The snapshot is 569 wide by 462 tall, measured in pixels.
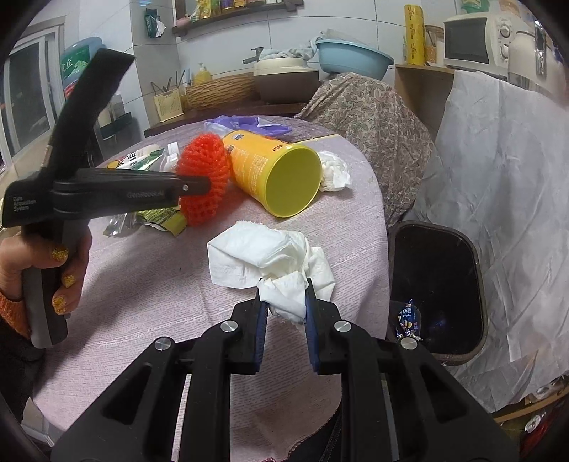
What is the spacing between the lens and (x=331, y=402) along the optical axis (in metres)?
0.095

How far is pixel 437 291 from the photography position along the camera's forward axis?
44.8 cm

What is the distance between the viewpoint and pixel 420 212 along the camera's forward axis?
71.1cm

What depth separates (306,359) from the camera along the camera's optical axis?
0.380 ft

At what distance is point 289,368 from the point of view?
0.369 ft

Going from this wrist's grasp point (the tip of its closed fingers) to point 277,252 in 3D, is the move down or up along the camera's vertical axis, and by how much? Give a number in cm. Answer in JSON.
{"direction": "up", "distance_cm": 2.4}

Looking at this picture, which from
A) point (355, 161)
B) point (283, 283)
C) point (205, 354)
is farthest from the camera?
point (355, 161)

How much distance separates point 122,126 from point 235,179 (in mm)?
998

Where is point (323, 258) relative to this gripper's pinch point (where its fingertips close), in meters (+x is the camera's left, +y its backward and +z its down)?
(-0.024, -0.012, -0.017)

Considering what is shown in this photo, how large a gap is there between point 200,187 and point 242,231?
7.3 centimetres

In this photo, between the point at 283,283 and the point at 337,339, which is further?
the point at 283,283

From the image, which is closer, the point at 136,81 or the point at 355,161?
the point at 355,161

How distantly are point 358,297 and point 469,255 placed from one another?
1.273 ft

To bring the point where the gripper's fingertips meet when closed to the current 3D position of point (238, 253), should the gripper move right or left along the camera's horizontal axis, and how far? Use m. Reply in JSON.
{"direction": "left", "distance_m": 0.029}

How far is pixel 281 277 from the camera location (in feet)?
0.410

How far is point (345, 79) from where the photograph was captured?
63.7cm

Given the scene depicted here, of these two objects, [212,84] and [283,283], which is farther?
[212,84]

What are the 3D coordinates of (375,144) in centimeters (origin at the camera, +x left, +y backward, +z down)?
(-34.4, -74.6, -32.6)

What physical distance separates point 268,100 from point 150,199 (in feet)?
2.601

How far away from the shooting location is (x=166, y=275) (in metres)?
0.170

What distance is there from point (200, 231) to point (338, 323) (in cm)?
17.3

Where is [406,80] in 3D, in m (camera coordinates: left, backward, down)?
(-0.668, -0.867, -0.825)

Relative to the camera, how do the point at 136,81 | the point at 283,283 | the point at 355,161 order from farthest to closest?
the point at 136,81 → the point at 355,161 → the point at 283,283

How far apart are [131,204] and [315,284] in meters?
0.118

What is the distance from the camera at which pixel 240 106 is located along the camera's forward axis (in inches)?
30.42

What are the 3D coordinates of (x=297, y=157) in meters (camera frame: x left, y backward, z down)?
(-0.010, -0.185, -0.063)

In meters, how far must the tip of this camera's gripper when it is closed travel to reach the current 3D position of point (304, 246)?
0.029
